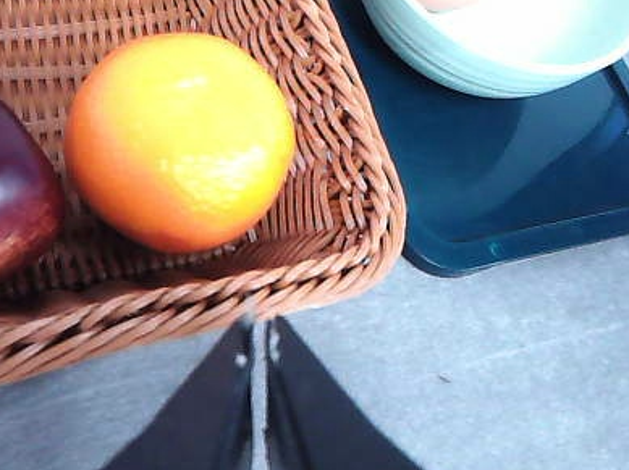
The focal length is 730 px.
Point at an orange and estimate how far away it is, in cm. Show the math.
Pixel: (178, 128)
Edge pixels: (101, 62), (257, 218)
Apparent span = sqrt((257 - 101)^2 + (218 - 62)^2) = 221 px
Real span: about 7.3 cm
Distance = focal length * real span / apparent span = 730 * 7.3 / 221 = 24.1 cm
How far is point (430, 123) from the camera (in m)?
0.345
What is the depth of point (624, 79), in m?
0.387
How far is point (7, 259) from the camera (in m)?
0.212
